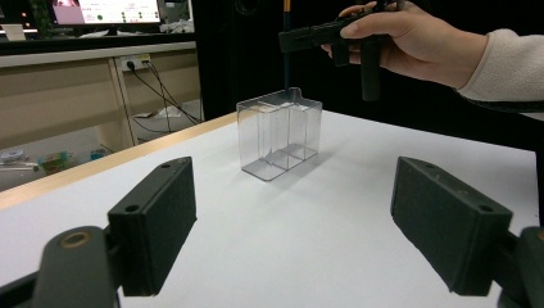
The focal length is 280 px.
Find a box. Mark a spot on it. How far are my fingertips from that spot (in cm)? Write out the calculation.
Where the fingertips would meet: at (295, 172), depth ≈ 11.4 cm
Box: at (279, 116), depth ≈ 35.8 cm
Forward = object depth - fingertip depth = 35.8 - 11.4 = 24.4 cm
Right of the fingertips ≈ -0.1 cm
Down from the fingertips ≈ -5.6 cm
Total distance = √(forward² + right² + down²) = √(24.4² + (-0.1)² + (-5.6)²) = 25.0 cm
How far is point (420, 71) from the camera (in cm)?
33.3
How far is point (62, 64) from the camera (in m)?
1.282
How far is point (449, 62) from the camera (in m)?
0.308
